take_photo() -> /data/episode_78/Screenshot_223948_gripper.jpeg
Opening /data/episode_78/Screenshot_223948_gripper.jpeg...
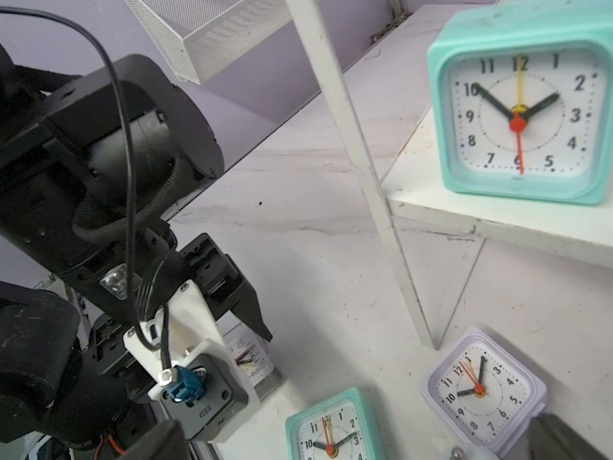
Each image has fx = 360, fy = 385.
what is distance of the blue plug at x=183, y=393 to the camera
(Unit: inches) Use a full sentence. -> The blue plug at x=183, y=393 sits 8.0 in from the camera.
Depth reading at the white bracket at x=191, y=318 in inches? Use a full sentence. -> The camera depth at the white bracket at x=191, y=318 is 9.4 in.
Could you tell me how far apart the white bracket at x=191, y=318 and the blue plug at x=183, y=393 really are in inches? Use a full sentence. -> The distance separating the white bracket at x=191, y=318 and the blue plug at x=183, y=393 is roughly 1.9 in.
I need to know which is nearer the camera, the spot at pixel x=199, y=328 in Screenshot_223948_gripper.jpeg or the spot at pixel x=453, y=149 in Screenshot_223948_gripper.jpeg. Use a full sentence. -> Measured from the camera, the closer of the spot at pixel x=199, y=328 in Screenshot_223948_gripper.jpeg and the spot at pixel x=453, y=149 in Screenshot_223948_gripper.jpeg is the spot at pixel x=453, y=149 in Screenshot_223948_gripper.jpeg.
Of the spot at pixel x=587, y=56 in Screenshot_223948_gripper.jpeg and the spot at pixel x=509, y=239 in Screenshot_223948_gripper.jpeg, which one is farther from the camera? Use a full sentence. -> Of the two, the spot at pixel x=509, y=239 in Screenshot_223948_gripper.jpeg and the spot at pixel x=587, y=56 in Screenshot_223948_gripper.jpeg, the farther is the spot at pixel x=509, y=239 in Screenshot_223948_gripper.jpeg.
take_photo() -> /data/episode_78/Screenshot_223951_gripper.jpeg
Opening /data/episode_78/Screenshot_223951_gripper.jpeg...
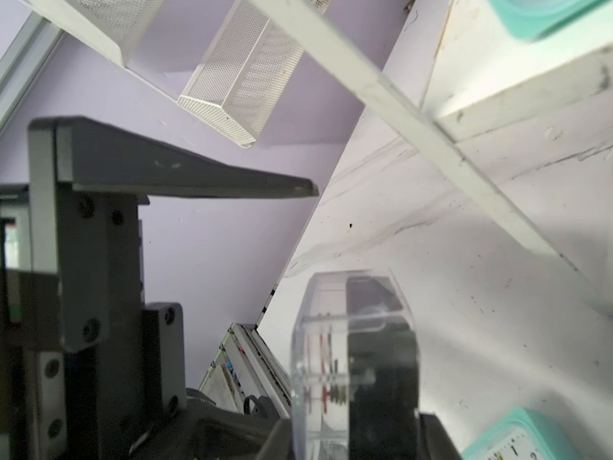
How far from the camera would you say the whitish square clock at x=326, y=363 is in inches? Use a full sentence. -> The whitish square clock at x=326, y=363 appears at a camera distance of 3.1 in.
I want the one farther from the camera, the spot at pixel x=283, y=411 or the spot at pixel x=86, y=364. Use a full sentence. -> Between the spot at pixel x=283, y=411 and the spot at pixel x=86, y=364, the greater distance from the camera belongs to the spot at pixel x=283, y=411.
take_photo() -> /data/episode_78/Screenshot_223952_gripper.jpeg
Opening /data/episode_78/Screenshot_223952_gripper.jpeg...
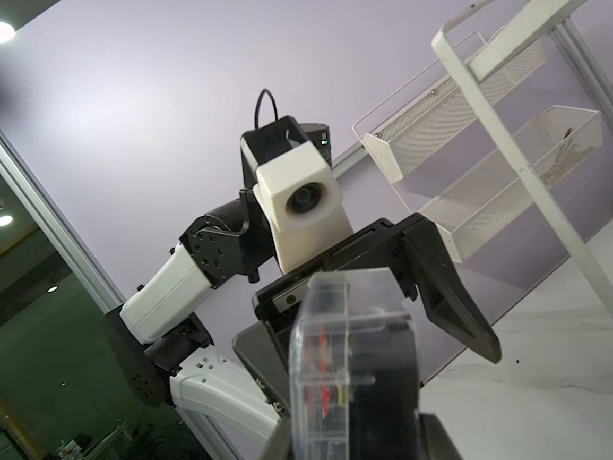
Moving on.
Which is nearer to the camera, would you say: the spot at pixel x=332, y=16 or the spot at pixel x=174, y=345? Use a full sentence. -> Of the spot at pixel x=332, y=16 and the spot at pixel x=174, y=345, the camera is closer to the spot at pixel x=174, y=345.
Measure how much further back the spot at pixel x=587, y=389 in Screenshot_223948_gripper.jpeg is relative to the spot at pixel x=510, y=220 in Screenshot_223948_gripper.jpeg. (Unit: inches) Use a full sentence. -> The front-to-back separation from the spot at pixel x=510, y=220 in Screenshot_223948_gripper.jpeg back to the spot at pixel x=587, y=389 in Screenshot_223948_gripper.jpeg is 3.2 in.
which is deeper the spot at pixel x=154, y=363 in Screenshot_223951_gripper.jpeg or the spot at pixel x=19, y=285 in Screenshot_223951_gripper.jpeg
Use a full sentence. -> Between the spot at pixel x=154, y=363 in Screenshot_223951_gripper.jpeg and the spot at pixel x=19, y=285 in Screenshot_223951_gripper.jpeg, the greater distance from the camera belongs to the spot at pixel x=154, y=363 in Screenshot_223951_gripper.jpeg.
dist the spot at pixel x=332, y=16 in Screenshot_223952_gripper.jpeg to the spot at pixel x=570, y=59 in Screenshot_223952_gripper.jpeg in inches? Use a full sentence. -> Measured in 3D, the distance from the spot at pixel x=332, y=16 in Screenshot_223952_gripper.jpeg to the spot at pixel x=570, y=59 in Screenshot_223952_gripper.jpeg is 20.0 in.
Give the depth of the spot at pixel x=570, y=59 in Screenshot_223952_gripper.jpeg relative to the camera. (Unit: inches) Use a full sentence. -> The range from the camera to the spot at pixel x=570, y=59 in Screenshot_223952_gripper.jpeg is 27.1 in.
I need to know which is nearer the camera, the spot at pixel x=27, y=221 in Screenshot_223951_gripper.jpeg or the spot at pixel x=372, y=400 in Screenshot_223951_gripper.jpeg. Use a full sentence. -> When the spot at pixel x=27, y=221 in Screenshot_223951_gripper.jpeg and the spot at pixel x=372, y=400 in Screenshot_223951_gripper.jpeg are compared by distance to the camera, the closer is the spot at pixel x=372, y=400 in Screenshot_223951_gripper.jpeg.
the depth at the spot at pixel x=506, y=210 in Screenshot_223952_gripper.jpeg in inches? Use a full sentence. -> Looking through the camera, the spot at pixel x=506, y=210 in Screenshot_223952_gripper.jpeg is about 22.2 in away.
